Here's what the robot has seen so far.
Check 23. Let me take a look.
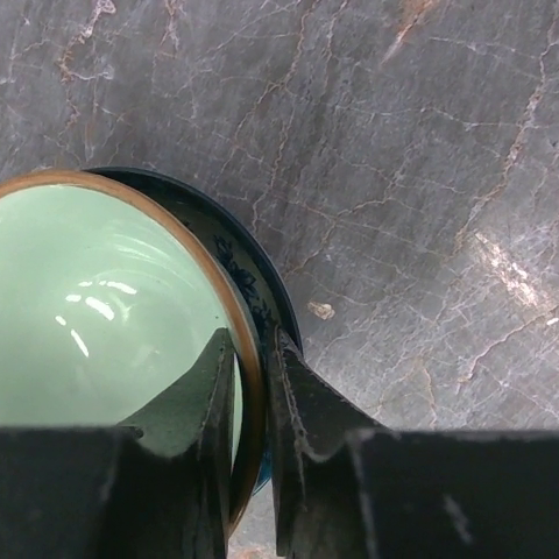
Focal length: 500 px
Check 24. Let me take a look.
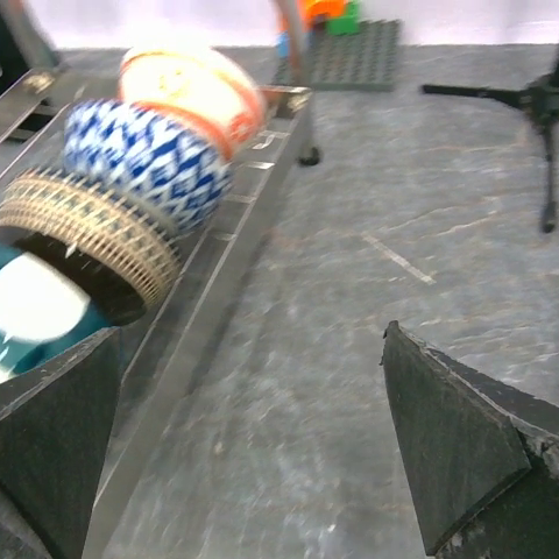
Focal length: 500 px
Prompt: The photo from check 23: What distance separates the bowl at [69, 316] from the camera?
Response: 0.169 m

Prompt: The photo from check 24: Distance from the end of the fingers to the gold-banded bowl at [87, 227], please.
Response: 0.140 m

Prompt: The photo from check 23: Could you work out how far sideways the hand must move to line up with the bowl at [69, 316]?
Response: left: 0.062 m

